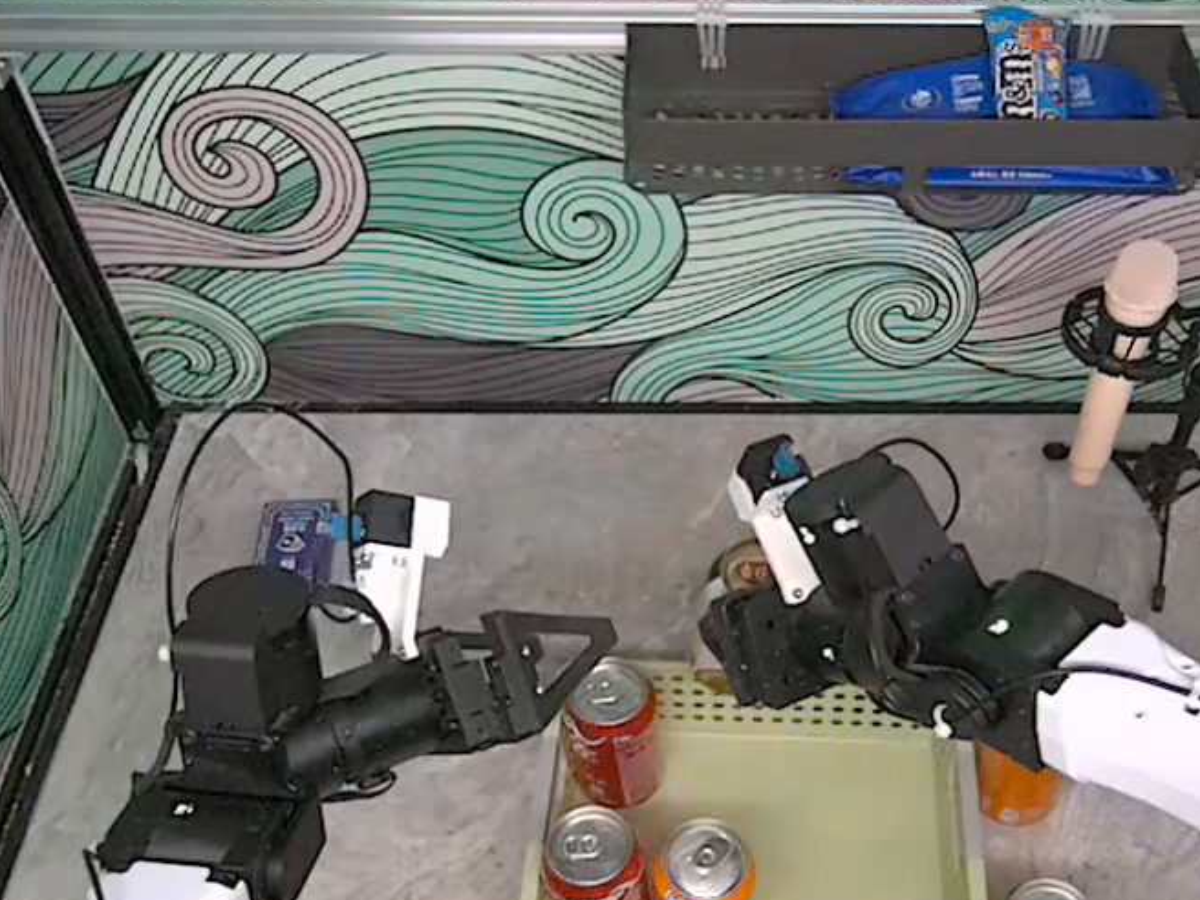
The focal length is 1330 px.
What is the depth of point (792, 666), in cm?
75.4
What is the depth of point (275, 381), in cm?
126.3
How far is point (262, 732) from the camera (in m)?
0.618
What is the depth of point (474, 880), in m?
0.940
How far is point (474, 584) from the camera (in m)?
1.116
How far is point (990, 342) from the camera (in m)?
1.213
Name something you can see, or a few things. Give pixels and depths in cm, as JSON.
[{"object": "red cola can", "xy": [595, 855], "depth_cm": 83.0}, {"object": "black microphone tripod stand", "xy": [1169, 363], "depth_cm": 94.9}, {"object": "beige microphone", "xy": [1146, 277], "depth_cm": 91.7}, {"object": "blue snack bag", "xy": [1105, 90], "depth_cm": 93.9}]
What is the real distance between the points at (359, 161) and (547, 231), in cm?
16.4
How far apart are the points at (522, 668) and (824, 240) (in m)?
0.584
